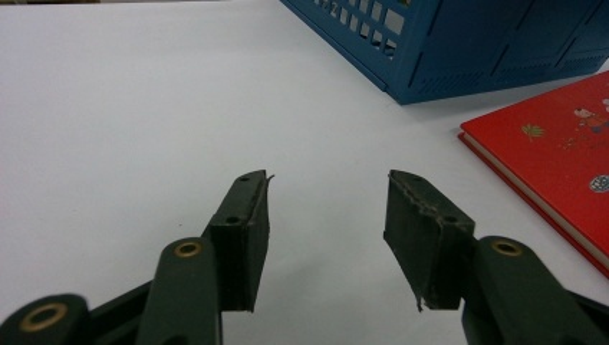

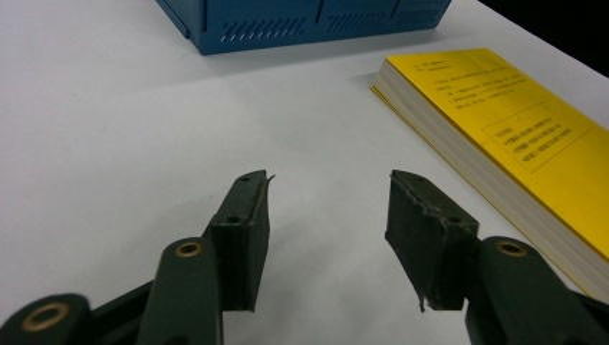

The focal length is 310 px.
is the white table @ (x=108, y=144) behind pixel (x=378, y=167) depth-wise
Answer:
no
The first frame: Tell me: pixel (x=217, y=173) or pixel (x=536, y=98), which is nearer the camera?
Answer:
pixel (x=217, y=173)
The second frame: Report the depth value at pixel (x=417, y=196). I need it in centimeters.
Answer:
8.2
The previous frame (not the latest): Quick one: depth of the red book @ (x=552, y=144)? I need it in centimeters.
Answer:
18.2
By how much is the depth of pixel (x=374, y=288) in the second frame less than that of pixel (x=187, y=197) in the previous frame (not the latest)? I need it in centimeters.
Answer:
2.9
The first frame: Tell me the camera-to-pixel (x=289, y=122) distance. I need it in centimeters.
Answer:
20.3
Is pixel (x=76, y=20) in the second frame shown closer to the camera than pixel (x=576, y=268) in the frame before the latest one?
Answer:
no
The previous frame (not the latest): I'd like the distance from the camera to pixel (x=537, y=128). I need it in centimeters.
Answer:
19.1
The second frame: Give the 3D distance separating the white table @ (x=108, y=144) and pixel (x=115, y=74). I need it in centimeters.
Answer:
5.1
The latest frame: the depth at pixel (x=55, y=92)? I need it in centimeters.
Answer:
14.4
